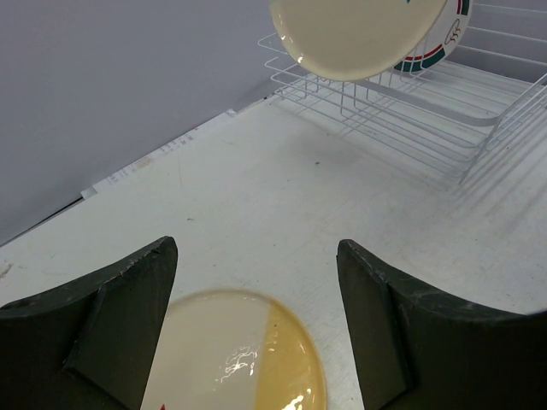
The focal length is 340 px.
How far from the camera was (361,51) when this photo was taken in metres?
0.354

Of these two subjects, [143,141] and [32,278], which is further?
[143,141]

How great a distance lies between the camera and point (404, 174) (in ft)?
1.533

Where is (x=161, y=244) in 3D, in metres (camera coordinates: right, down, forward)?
(-0.041, 0.014, 0.132)

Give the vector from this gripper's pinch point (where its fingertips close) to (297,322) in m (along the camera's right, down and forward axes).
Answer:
(0.036, 0.099, 0.190)

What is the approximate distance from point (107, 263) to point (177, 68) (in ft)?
1.139

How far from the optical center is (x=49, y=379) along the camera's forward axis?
0.067 metres

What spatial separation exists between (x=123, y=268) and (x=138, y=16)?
0.520 meters

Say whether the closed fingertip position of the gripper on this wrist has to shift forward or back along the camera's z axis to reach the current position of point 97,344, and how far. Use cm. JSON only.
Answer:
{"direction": "back", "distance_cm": 6.7}

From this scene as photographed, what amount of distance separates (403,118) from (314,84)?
21.2 centimetres

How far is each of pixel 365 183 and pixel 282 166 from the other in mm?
128

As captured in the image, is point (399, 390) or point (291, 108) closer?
point (399, 390)

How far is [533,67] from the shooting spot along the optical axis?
58.3 cm

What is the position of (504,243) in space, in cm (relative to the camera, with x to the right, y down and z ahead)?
(26.5, 4.0, 37.0)

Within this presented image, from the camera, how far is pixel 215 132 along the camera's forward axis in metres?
0.614

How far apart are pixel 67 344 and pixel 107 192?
20.63 inches

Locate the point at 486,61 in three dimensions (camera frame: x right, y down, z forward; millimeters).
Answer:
(420, -281, 634)

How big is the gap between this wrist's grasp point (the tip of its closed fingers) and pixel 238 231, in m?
0.294

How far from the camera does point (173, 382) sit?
1.061 feet

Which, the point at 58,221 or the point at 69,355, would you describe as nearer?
the point at 69,355

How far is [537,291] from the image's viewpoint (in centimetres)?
32.8

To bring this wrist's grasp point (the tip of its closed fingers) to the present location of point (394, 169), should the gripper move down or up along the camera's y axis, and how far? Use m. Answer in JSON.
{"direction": "up", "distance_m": 0.072}

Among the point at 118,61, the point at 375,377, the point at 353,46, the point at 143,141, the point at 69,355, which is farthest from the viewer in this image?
the point at 143,141

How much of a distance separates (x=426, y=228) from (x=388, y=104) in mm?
284

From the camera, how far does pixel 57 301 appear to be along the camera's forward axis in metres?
0.077

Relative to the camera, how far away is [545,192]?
40.8cm

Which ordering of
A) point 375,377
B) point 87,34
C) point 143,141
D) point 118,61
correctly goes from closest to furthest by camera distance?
point 375,377 → point 87,34 → point 118,61 → point 143,141
